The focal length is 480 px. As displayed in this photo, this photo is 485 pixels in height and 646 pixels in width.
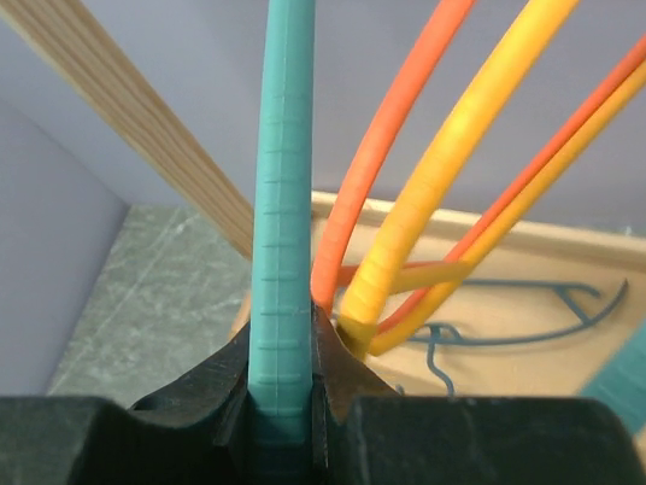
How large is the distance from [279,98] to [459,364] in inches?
19.48

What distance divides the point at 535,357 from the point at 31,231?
726 mm

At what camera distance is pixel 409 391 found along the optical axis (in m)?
0.541

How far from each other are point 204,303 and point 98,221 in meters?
0.285

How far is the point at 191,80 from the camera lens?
530mm

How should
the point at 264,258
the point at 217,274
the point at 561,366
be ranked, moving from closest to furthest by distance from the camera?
the point at 264,258
the point at 561,366
the point at 217,274

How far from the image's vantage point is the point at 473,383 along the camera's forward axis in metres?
0.523

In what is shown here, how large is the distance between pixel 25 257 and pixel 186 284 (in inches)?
9.78

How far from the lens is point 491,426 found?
0.032 m

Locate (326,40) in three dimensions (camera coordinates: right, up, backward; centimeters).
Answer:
(0.2, 18.4, -43.5)

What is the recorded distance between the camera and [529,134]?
1.554ft

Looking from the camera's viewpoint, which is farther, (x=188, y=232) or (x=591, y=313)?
(x=188, y=232)

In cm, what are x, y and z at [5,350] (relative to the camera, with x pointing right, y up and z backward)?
(-47.7, -16.2, -68.4)

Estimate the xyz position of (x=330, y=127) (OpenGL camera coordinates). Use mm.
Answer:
(8, 131, -543)

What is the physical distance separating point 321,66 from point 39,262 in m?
0.556

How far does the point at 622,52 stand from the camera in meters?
0.375

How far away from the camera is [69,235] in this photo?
77.5 centimetres

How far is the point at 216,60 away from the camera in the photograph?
0.494 metres

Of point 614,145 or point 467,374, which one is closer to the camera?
point 614,145

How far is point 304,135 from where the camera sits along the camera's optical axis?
0.102 meters

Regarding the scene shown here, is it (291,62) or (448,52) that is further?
(448,52)

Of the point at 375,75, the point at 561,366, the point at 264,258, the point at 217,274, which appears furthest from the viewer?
the point at 217,274

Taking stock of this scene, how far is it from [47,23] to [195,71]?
0.218 m
